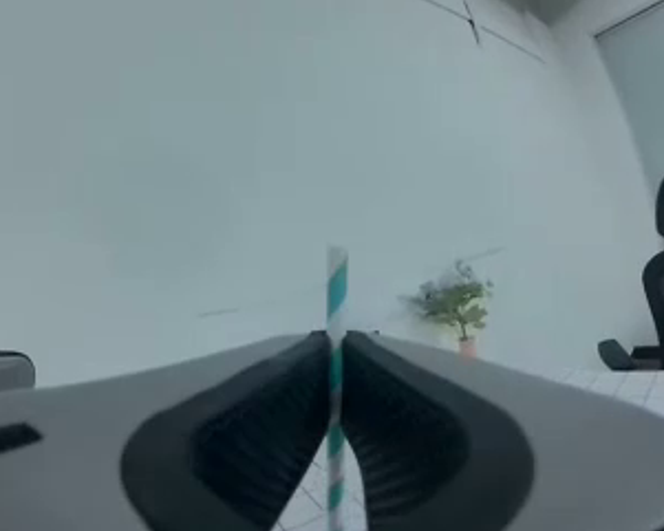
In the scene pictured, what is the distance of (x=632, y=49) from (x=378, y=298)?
105.26 inches

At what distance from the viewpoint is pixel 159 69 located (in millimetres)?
605

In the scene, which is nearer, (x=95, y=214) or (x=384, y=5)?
(x=95, y=214)

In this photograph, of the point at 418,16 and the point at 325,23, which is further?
the point at 418,16

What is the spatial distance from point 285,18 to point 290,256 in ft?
2.22

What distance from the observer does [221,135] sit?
2.230ft

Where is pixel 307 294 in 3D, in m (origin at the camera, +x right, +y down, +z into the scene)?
(-0.055, 0.066, 0.771)

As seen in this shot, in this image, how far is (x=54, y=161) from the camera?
1.663ft

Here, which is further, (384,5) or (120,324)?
(384,5)

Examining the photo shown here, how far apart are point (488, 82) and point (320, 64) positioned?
3.064 ft

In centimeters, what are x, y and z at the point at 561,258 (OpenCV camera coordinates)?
(109.7, 2.0, 144.4)

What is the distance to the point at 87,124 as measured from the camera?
535 mm

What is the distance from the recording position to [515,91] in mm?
1420

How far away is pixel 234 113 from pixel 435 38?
3.216ft

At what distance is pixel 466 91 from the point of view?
1.18m

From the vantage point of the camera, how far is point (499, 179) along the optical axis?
1221 mm

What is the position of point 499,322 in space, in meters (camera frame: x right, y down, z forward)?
(0.581, 0.221, 1.132)

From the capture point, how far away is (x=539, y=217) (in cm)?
136.4

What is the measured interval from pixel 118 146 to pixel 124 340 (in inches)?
14.72

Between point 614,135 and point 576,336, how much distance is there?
1551 mm

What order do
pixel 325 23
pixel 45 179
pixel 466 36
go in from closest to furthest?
pixel 45 179 → pixel 325 23 → pixel 466 36

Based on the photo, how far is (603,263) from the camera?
5.826 ft

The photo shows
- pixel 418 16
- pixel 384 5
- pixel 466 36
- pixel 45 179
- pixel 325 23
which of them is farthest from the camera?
pixel 466 36
